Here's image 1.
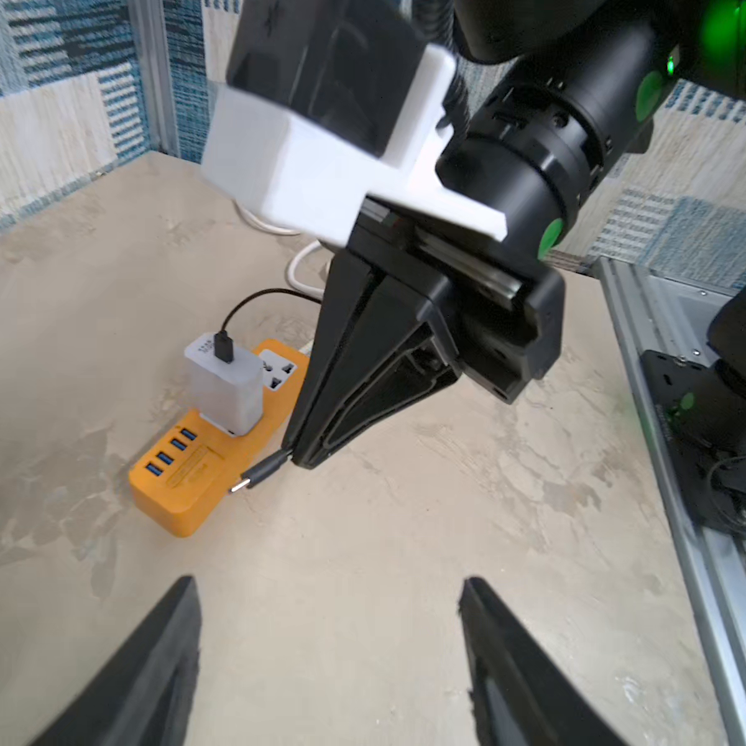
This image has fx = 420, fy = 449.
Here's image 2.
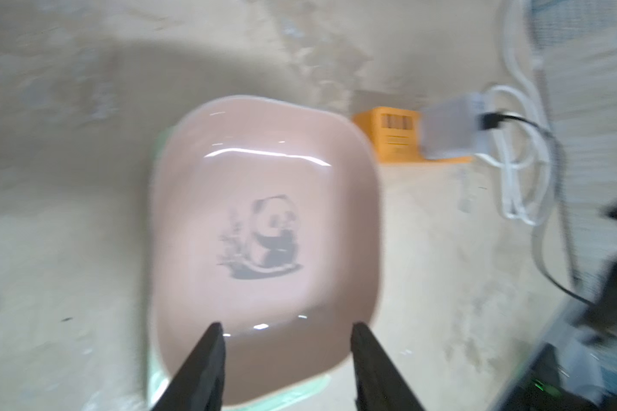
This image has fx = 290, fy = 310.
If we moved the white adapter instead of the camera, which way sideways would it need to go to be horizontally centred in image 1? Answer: right
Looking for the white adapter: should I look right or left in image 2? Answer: right
